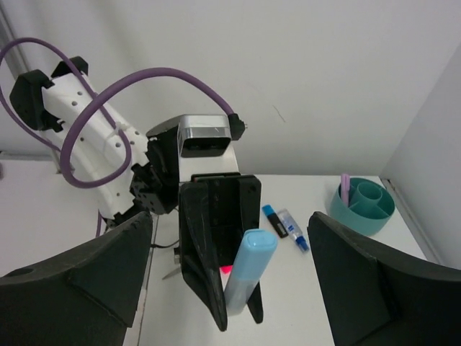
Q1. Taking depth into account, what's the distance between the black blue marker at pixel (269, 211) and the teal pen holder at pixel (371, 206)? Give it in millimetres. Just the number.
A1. 259

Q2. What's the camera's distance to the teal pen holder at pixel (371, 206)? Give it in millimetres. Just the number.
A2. 708

